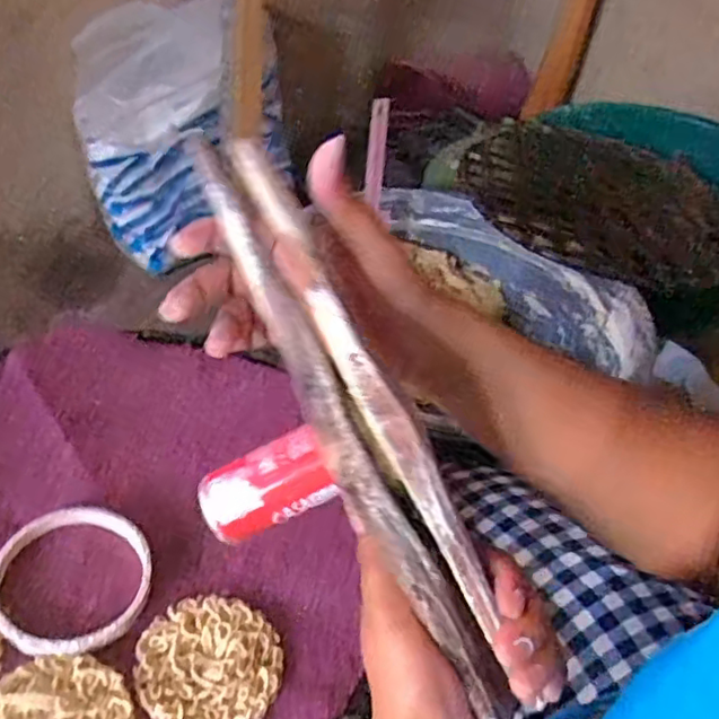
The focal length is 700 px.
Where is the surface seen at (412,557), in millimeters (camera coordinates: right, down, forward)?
(21, 81, 285)

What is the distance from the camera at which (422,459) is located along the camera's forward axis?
0.925ft

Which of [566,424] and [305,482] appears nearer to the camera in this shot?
[305,482]

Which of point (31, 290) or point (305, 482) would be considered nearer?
point (305, 482)

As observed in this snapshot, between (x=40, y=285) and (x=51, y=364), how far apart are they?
52.1 centimetres

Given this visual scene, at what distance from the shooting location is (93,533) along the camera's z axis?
420 millimetres

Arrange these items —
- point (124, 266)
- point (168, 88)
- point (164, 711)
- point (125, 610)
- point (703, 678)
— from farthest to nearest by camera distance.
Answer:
1. point (124, 266)
2. point (168, 88)
3. point (125, 610)
4. point (164, 711)
5. point (703, 678)

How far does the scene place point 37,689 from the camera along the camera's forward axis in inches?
13.33

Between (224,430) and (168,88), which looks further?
(168,88)

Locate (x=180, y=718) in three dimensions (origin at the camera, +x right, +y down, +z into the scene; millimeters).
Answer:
(-90, 180, 340)

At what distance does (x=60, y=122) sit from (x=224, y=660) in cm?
75.7

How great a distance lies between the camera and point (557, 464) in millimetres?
376

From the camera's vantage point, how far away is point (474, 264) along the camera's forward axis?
3.012 feet

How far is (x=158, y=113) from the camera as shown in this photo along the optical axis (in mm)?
903

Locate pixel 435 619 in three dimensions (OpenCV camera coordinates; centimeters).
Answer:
(3.0, 10.7, 28.7)

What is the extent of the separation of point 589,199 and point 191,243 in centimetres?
78.5

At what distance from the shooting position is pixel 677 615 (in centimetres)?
45.5

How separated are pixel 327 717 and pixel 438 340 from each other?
20.0 cm

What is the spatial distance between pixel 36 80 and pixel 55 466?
1.963 ft

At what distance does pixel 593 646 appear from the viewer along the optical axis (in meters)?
0.450

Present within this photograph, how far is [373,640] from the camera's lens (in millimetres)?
293

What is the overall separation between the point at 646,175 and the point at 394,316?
2.656 feet

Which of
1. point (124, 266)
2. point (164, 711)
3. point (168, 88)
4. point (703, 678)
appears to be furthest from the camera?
point (124, 266)
